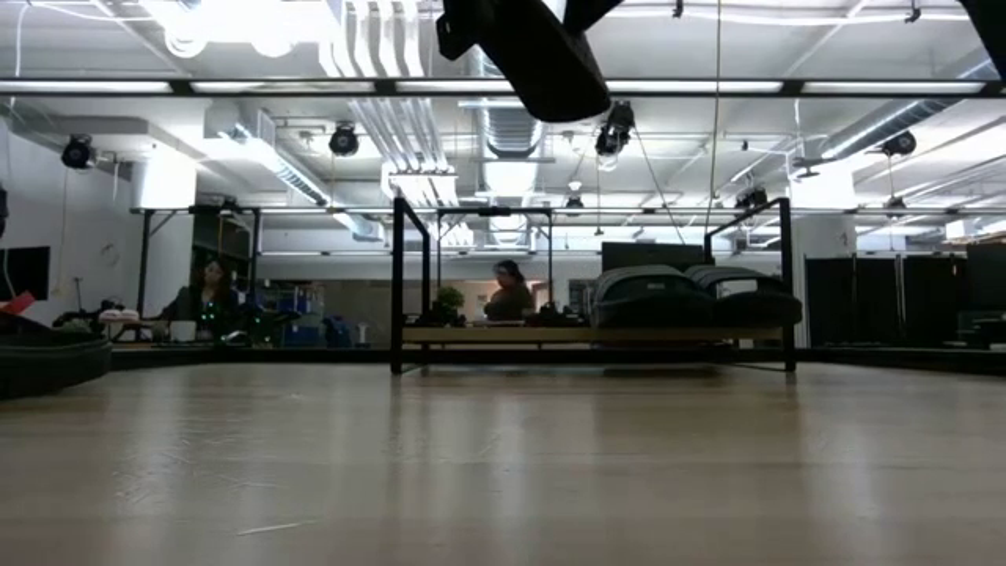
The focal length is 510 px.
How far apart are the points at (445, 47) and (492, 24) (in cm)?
4.7
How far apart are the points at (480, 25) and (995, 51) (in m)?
0.42
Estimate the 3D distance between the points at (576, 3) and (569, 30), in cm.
3.2
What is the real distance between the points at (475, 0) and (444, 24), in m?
0.04
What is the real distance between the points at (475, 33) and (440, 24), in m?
0.03
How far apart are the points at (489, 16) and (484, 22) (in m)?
0.007
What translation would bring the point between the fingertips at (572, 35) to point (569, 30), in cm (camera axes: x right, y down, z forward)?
-0.6, 0.1, -1.5
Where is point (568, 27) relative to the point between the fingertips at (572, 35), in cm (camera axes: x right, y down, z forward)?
-0.8, -0.2, -1.6
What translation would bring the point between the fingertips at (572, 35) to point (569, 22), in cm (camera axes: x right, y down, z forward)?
-0.7, -0.5, -2.1
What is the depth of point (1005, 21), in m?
0.40
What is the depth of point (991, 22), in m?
0.41
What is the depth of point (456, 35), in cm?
44.4
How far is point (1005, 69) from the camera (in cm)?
41.4
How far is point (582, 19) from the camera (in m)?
0.60
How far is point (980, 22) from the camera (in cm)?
42.2
